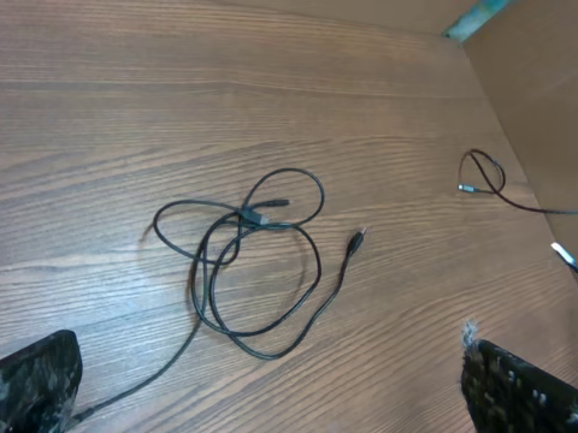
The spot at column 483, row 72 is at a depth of 0.91m.
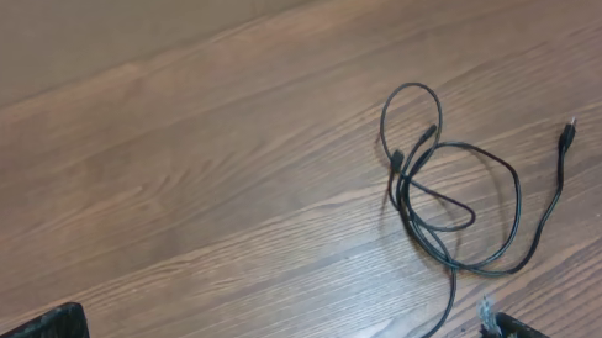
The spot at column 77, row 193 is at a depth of 0.56m.
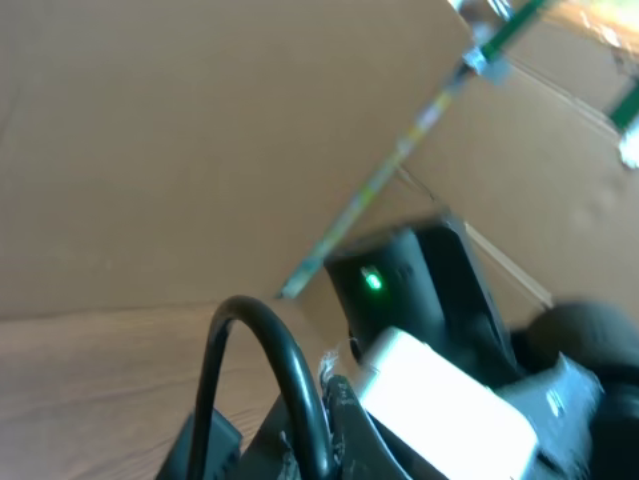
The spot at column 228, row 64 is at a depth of 0.58m.
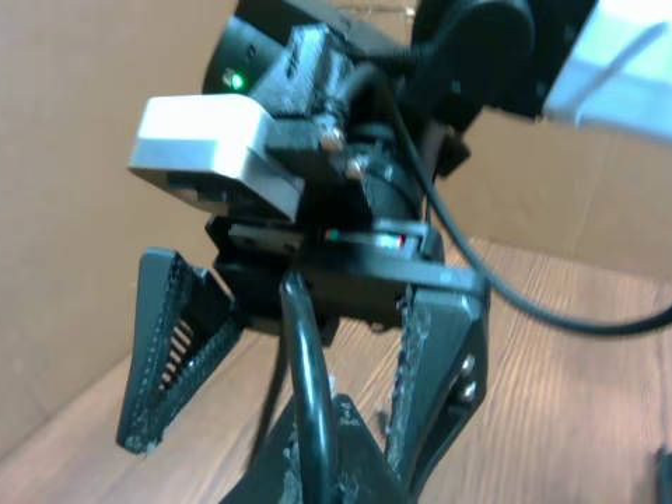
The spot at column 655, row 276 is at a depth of 0.86m.
